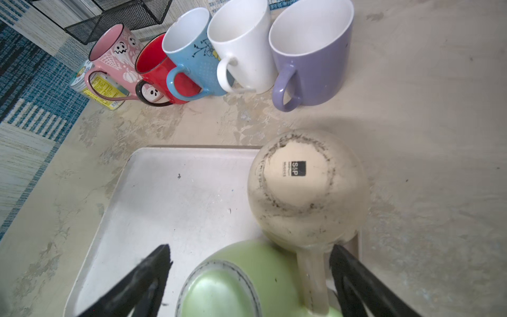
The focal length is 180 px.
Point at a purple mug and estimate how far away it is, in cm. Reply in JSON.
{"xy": [309, 63], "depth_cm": 18.3}
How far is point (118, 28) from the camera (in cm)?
33.6
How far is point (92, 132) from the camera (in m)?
0.463
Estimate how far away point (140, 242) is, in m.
0.269
